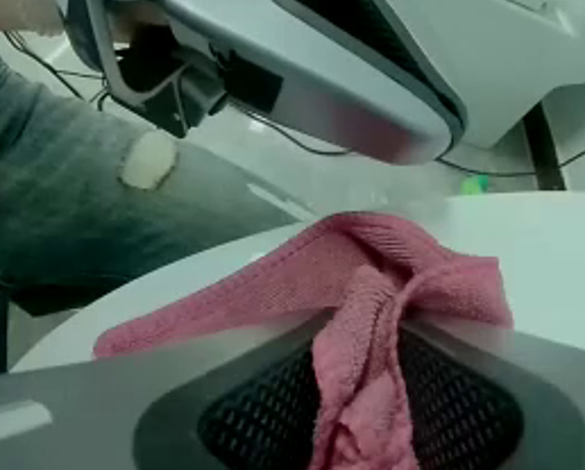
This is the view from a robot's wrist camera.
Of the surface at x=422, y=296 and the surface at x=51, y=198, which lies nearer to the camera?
The surface at x=422, y=296.
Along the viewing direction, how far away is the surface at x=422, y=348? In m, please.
About 0.091m.
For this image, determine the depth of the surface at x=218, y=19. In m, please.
About 0.085m.
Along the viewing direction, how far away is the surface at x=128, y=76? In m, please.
About 0.115m.
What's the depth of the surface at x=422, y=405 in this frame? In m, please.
About 0.090m.
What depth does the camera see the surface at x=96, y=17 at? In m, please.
About 0.087m.
